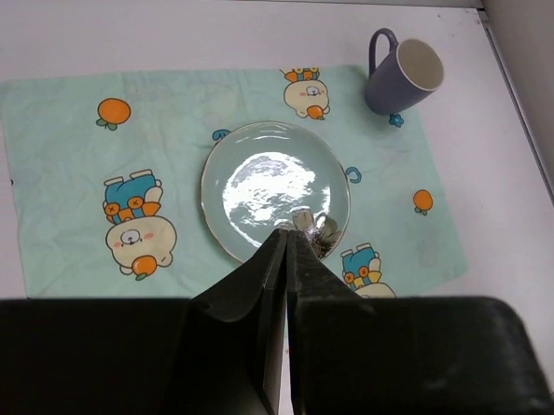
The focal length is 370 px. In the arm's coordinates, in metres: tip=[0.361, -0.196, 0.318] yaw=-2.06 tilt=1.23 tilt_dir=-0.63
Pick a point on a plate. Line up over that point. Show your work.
Plate: pixel (272, 176)
Spot straight below the gripper: (203, 286)
Gap right in the image: about 0.078 m
Gap up in the image: about 0.141 m
Image right, in the arm's axes = (cos(yaw), sin(yaw)) = (cos(-2.06), sin(-2.06)) = (-0.470, -0.883)
Image up, in the arm's axes = (-sin(yaw), cos(yaw)) = (0.883, -0.470)
Move = gap right * image right + gap up * image up = 0.078 * (-0.470, -0.883) + 0.141 * (0.883, -0.470) = (0.088, -0.135) m
Goal = tip + move = (0.361, -0.196) + (0.088, -0.135) = (0.449, -0.331) m
Length of the move = sqrt(0.088^2 + (-0.135)^2) = 0.161 m
Lined up to begin with (within 0.02 m)? 0.161 >= 0.02, so no
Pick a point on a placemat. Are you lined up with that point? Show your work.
Placemat: pixel (108, 149)
Spot straight below the gripper: (203, 286)
Gap right in the image: about -0.119 m
Gap up in the image: about 0.150 m
Image right, in the arm's axes = (cos(yaw), sin(yaw)) = (cos(-2.06), sin(-2.06)) = (-0.470, -0.883)
Image up, in the arm's axes = (-sin(yaw), cos(yaw)) = (0.883, -0.470)
Move = gap right * image right + gap up * image up = -0.119 * (-0.470, -0.883) + 0.150 * (0.883, -0.470) = (0.188, 0.035) m
Goal = tip + move = (0.361, -0.196) + (0.188, 0.035) = (0.549, -0.161) m
Length of the move = sqrt(0.188^2 + 0.035^2) = 0.191 m
Lined up (within 0.02 m)? 0.191 >= 0.02, so no
